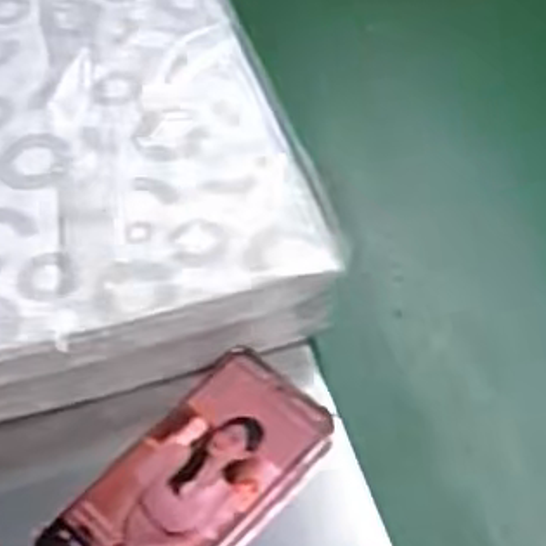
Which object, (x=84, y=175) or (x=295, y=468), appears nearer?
(x=295, y=468)

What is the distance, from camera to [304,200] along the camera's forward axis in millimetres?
612

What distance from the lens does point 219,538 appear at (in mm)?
528

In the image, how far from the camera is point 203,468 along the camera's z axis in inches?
21.68

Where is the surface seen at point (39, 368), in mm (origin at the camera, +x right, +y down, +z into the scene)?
(-128, 51, 551)

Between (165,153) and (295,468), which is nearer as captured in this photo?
(295,468)

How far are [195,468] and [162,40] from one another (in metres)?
0.309

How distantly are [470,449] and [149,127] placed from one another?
28.7 cm

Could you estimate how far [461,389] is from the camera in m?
0.621

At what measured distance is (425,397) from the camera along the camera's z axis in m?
0.618

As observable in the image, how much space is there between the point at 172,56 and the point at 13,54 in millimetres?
115

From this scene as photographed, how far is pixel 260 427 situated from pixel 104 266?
128 millimetres

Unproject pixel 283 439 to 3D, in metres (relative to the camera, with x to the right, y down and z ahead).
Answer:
(0.006, 0.092, 0.562)

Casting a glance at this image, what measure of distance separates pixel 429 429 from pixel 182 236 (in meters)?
0.190

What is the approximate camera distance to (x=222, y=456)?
21.93 inches

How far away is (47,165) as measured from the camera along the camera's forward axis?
63.1 centimetres

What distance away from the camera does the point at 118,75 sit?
680 mm

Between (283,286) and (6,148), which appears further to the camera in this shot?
(6,148)

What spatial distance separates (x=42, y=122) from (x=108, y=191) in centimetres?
8.1

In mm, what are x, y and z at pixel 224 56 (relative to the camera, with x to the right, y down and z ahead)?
(-35, -155, 695)

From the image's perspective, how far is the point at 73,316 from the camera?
54.8 cm
